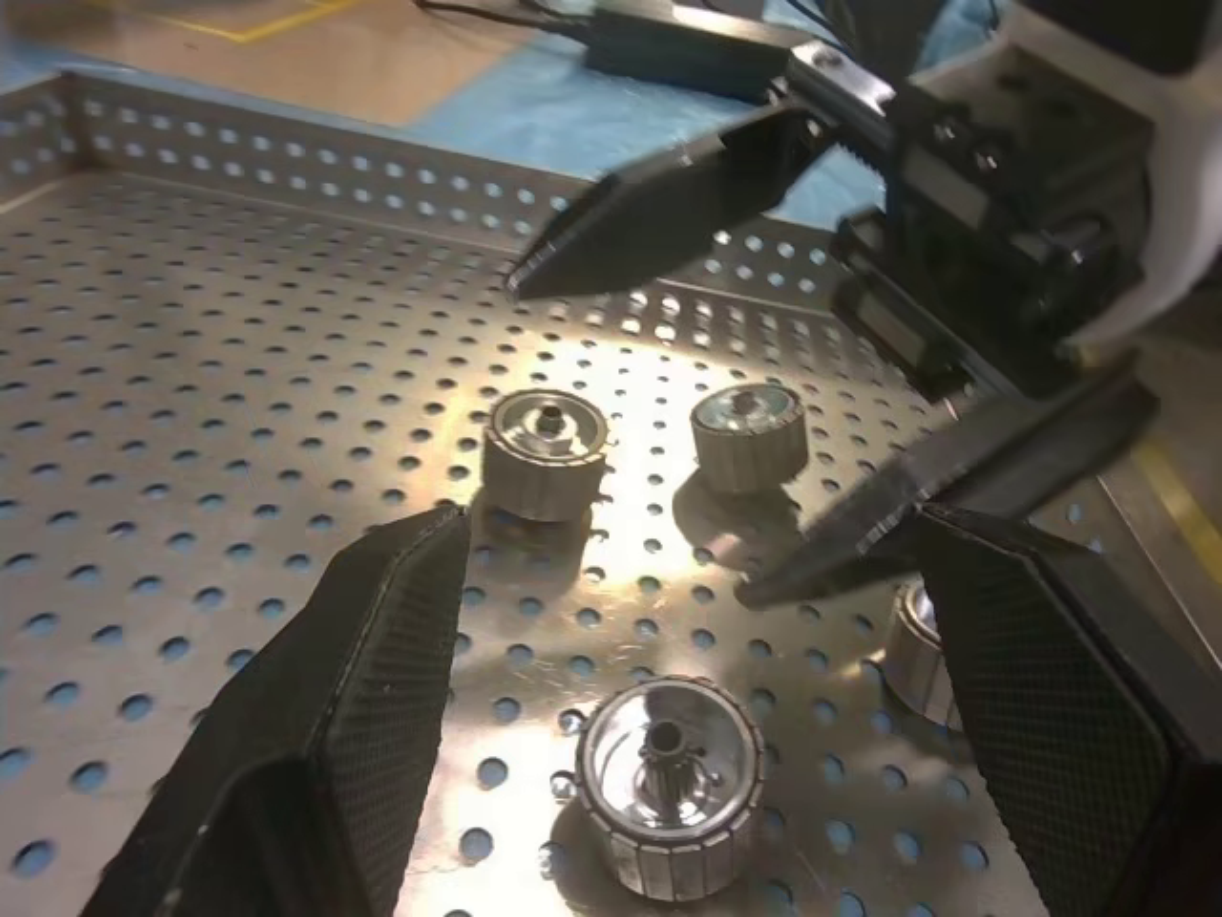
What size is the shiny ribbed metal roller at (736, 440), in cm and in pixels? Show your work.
Actual size ≈ 3.3 cm
Edges: (695, 447), (802, 429)
Size in the image = sqrt((802 - 695)^2 + (447 - 429)^2) = 109 px
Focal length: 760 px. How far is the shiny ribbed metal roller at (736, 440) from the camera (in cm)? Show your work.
Distance from the camera = focal length * actual size / size in the image = 760 * 3.3 / 109 = 23.0 cm
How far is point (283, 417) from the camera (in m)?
0.230
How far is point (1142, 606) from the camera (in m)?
0.072
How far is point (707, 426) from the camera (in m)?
0.230
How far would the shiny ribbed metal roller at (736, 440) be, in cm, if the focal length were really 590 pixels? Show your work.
Distance from the camera = focal length * actual size / size in the image = 590 * 3.3 / 109 = 17.9 cm
